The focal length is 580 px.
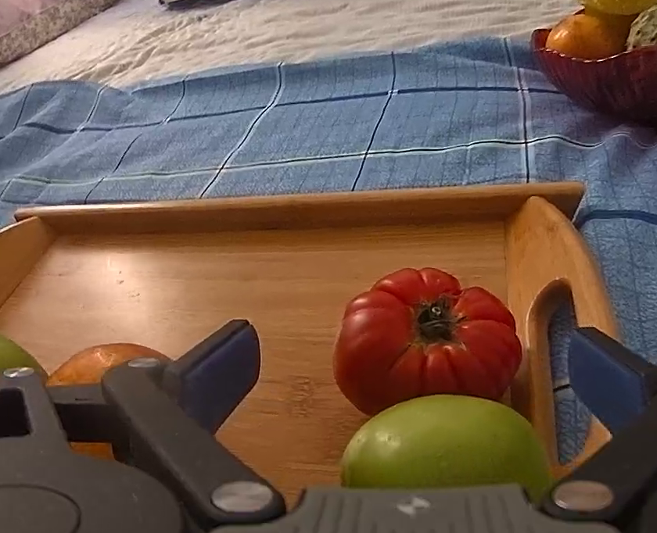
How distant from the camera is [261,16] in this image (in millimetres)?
867

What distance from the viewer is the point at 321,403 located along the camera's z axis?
23.1 centimetres

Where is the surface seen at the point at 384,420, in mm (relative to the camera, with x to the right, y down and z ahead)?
(14, 42, 155)

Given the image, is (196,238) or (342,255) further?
(196,238)

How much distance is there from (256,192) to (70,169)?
208 millimetres

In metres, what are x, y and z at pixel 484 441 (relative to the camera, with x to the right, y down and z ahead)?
(0.037, 0.045, 0.138)

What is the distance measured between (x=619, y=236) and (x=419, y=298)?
126mm

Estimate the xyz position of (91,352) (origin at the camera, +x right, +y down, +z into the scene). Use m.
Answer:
(-0.080, 0.031, 0.185)

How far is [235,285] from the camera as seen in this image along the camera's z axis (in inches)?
11.95

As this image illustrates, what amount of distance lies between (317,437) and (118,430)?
0.459 ft

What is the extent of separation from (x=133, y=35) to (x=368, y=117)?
2.583ft

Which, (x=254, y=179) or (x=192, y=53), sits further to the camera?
(x=192, y=53)

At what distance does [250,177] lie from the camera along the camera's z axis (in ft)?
1.343

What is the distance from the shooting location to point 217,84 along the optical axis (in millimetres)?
567

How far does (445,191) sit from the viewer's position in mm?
307

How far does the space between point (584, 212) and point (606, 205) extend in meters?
0.015

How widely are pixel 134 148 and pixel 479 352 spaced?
15.51 inches

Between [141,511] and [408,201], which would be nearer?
[141,511]

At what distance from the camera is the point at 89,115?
58.3 cm

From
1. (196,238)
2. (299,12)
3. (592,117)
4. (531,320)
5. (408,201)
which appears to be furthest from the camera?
(299,12)

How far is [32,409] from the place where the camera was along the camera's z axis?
80 mm

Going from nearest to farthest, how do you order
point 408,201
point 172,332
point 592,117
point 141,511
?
point 141,511
point 172,332
point 408,201
point 592,117

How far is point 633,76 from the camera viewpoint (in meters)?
0.329
